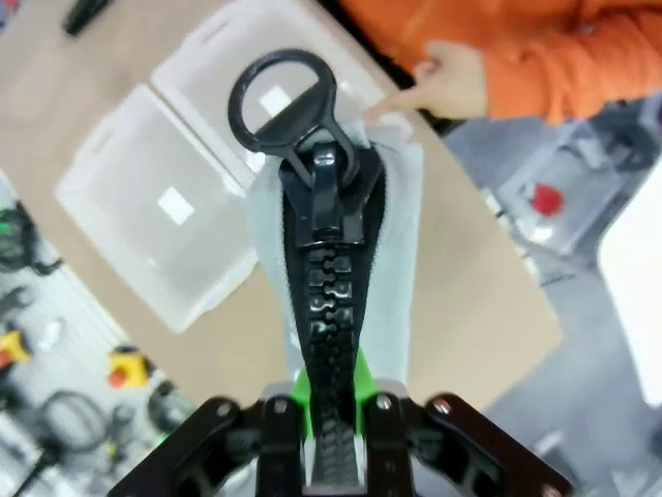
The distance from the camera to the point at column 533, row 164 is 56 inches.
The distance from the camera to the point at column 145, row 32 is 18 inches.
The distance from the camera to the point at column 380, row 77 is 20 inches.
